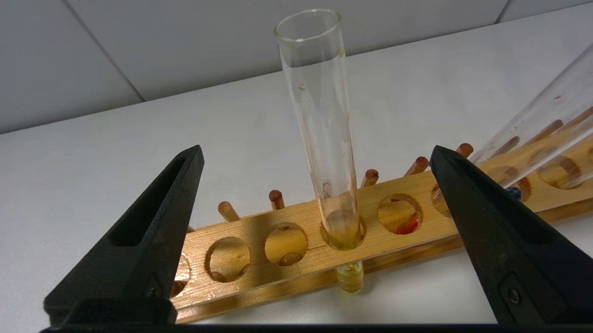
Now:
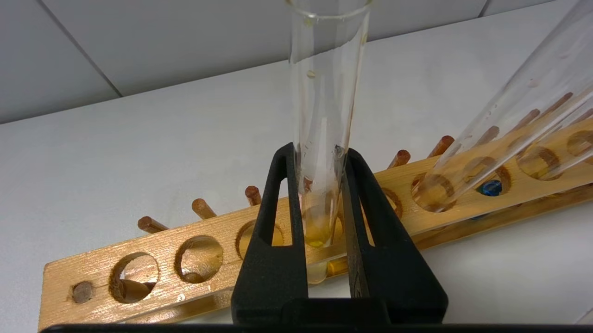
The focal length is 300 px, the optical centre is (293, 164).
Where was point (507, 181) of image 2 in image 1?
[526, 190]
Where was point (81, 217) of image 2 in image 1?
[107, 217]
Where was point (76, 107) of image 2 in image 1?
[100, 111]
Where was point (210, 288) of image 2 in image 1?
[239, 288]
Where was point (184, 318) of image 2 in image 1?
[206, 316]
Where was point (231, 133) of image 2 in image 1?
[250, 138]
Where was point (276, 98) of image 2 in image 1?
[293, 104]
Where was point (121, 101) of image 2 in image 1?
[144, 106]
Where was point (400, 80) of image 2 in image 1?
[415, 86]
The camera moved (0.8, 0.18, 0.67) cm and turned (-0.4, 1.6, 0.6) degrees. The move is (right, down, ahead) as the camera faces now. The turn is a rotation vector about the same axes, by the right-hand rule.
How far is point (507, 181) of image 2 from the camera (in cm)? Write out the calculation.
In image 1: (526, 190)
Lens distortion: small
Corrected for the turn = (526, 190) rotated by (0.4, -1.6, -0.6) degrees = (513, 185)
Shift in x = 513 − 507 = 6 px, too small to triangulate
Depth ≈ 14.6 cm
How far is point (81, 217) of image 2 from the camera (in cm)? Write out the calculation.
In image 1: (107, 217)
Lens distortion: small
Corrected for the turn = (107, 217) rotated by (0.4, -1.6, -0.6) degrees = (96, 218)
Shift in x = 96 − 81 = 15 px
Pixels from centre = 96 − 293 = -197 px
Depth = (focal length × move right − pixels from centre × move ahead) / shift = (300 × 0.8 − (-197) × 0.67) / 15 = (240 − (-131.99)) / 15 = 371.99 / 15 = 24.8 cm
